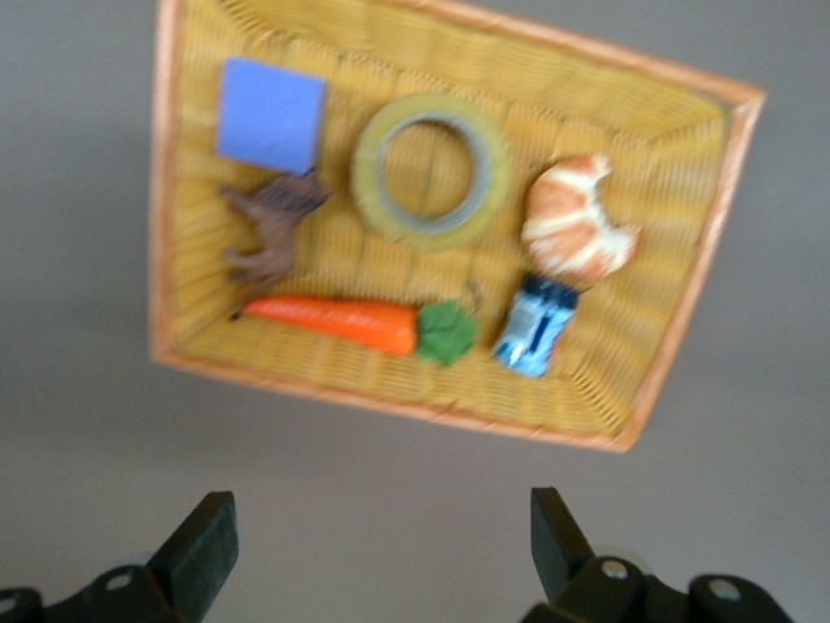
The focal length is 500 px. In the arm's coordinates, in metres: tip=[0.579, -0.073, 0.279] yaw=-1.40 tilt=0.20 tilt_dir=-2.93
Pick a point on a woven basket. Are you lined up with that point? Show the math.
Woven basket: pixel (566, 94)
Spot straight below the gripper: (398, 283)
Error right in the image ≈ 0.122 m
Error up in the image ≈ 0.145 m
Image right, in the arm's axes = (cos(yaw), sin(yaw)) = (cos(-1.40), sin(-1.40)) = (0.170, -0.985)
Image up, in the arm's axes = (-sin(yaw), cos(yaw)) = (0.985, 0.170)
Move = error right * image right + error up * image up = 0.122 * (0.170, -0.985) + 0.145 * (0.985, 0.170) = (0.164, -0.096) m
Goal = tip + move = (0.579, -0.073) + (0.164, -0.096) = (0.743, -0.169) m
Distance to move = sqrt(0.164^2 + (-0.096)^2) = 0.190 m
Lined up (within 0.02 m)? 0.190 >= 0.02, so no
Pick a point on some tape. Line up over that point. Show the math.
Tape: pixel (459, 226)
Spot straight below the gripper: (398, 283)
Error right in the image ≈ 0.046 m
Error up in the image ≈ 0.054 m
Image right, in the arm's axes = (cos(yaw), sin(yaw)) = (cos(-1.40), sin(-1.40)) = (0.170, -0.985)
Image up, in the arm's axes = (-sin(yaw), cos(yaw)) = (0.985, 0.170)
Move = error right * image right + error up * image up = 0.046 * (0.170, -0.985) + 0.054 * (0.985, 0.170) = (0.061, -0.036) m
Goal = tip + move = (0.579, -0.073) + (0.061, -0.036) = (0.640, -0.109) m
Distance to move = sqrt(0.061^2 + (-0.036)^2) = 0.071 m
Already lined up (within 0.02 m)? 0.071 >= 0.02, so no
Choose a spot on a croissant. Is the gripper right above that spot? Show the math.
Croissant: pixel (568, 236)
Spot straight below the gripper: (398, 283)
Error right in the image ≈ 0.127 m
Error up in the image ≈ 0.046 m
Image right, in the arm's axes = (cos(yaw), sin(yaw)) = (cos(-1.40), sin(-1.40)) = (0.170, -0.985)
Image up, in the arm's axes = (-sin(yaw), cos(yaw)) = (0.985, 0.170)
Move = error right * image right + error up * image up = 0.127 * (0.170, -0.985) + 0.046 * (0.985, 0.170) = (0.067, -0.117) m
Goal = tip + move = (0.579, -0.073) + (0.067, -0.117) = (0.646, -0.190) m
Distance to move = sqrt(0.067^2 + (-0.117)^2) = 0.135 m
Lined up (within 0.02 m)? 0.135 >= 0.02, so no
